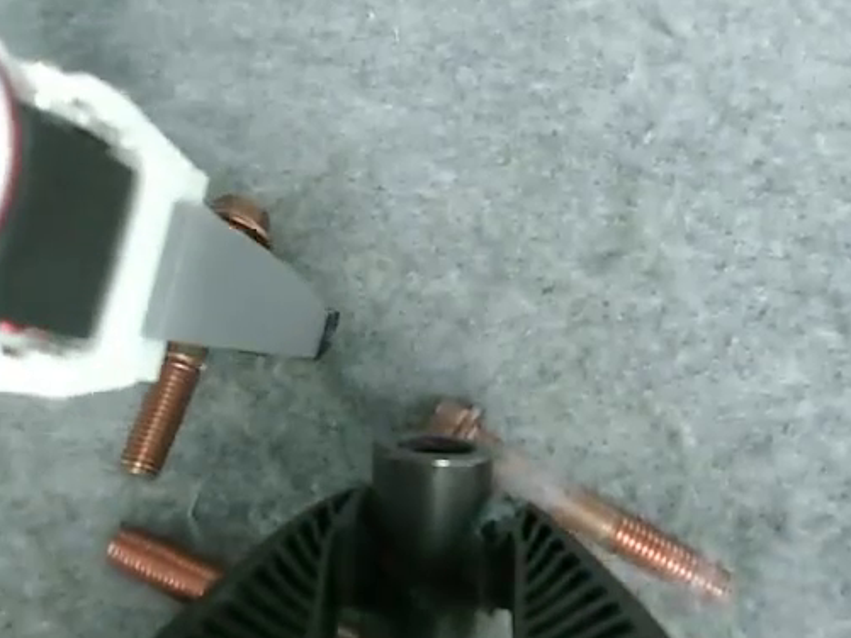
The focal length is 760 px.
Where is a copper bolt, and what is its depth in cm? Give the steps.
Pixel: (585, 513)
Edges: (435, 411), (720, 597)
Apparent span = √((720 − 435)² + (597 − 411)²) = 340 px
True span ≈ 7.1 cm
Depth = focal length × true span ÷ apparent span = 760 × 7.1 ÷ 340 = 15.9 cm
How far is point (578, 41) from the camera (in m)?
0.24
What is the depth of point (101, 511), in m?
0.17
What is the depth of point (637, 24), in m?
0.24
